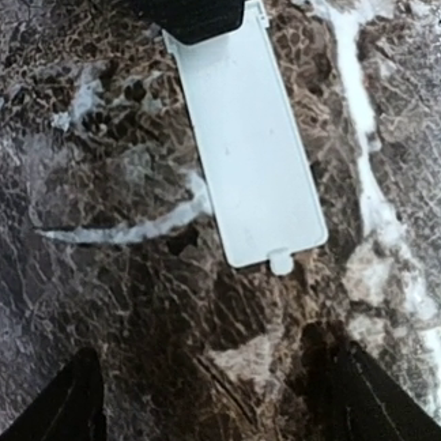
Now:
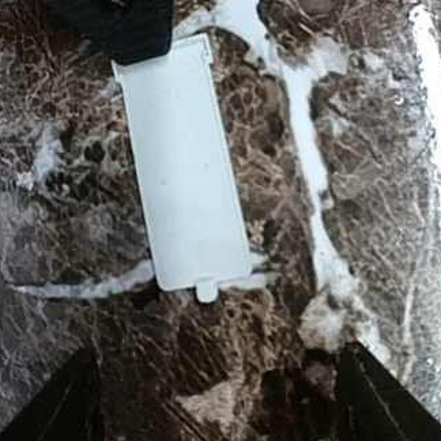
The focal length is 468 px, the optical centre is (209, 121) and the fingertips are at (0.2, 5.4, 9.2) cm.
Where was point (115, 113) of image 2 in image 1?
[158, 52]
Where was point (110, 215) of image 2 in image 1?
[149, 155]
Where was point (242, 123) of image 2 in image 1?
[289, 63]
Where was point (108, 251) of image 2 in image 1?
[144, 192]
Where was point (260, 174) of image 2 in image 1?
[307, 114]
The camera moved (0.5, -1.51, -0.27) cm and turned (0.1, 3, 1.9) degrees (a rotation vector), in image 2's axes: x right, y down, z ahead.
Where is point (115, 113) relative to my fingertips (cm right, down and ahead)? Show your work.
In image 1: (158, 52)
Lens distortion: small
Corrected for the turn = (158, 52) rotated by (-0.1, -3, -1.9) degrees = (131, 54)
Parallax in y = 54 − 113 = -59 px
Pixels from centre = 54 − 121 = -67 px
Depth = (focal length × move down − pixels from centre × move ahead) ÷ parallax = (468 × (-1.51) − (-67) × (-0.27)) ÷ (-59) = (-706.68 − 18.09) ÷ (-59) = -724.77 ÷ (-59) = 12.3 cm
Right of the camera = (x − centre x) × depth ÷ focal length = (115 − 209) × 12.3 ÷ 468 = -2.5 cm
Down from the camera = (y − centre y) × depth ÷ focal length = (113 − 121) × 12.3 ÷ 468 = -0.2 cm
Offset = (right, down, depth) − fingertips = (-2.5, -0.2, 12.3) − (0.2, 5.4, 9.2) = (-2.7, -5.6, 3.1) cm
Between the fingers? no
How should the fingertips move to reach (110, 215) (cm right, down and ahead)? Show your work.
In image 1: (149, 155)
Lens distortion: small
Corrected for the turn = (149, 155) rotated by (-0.1, -3, -1.9) degrees = (125, 158)
Parallax in y = 158 − 215 = -57 px
Pixels from centre = 158 − 121 = 37 px
Depth = (focal length × move down − pixels from centre × move ahead) ÷ parallax = (468 × (-1.51) − 37 × (-0.27)) ÷ (-57) = (-706.68 − (-9.99)) ÷ (-57) = -696.69 ÷ (-57) = 12.2 cm
Right of the camera = (x − centre x) × depth ÷ focal length = (110 − 209) × 12.2 ÷ 468 = -2.6 cm
Down from the camera = (y − centre y) × depth ÷ focal length = (215 − 121) × 12.2 ÷ 468 = 2.5 cm
Offset = (right, down, depth) − fingertips = (-2.6, 2.5, 12.2) − (0.2, 5.4, 9.2) = (-2.8, -2.9, 3.0) cm
Between the fingers? no
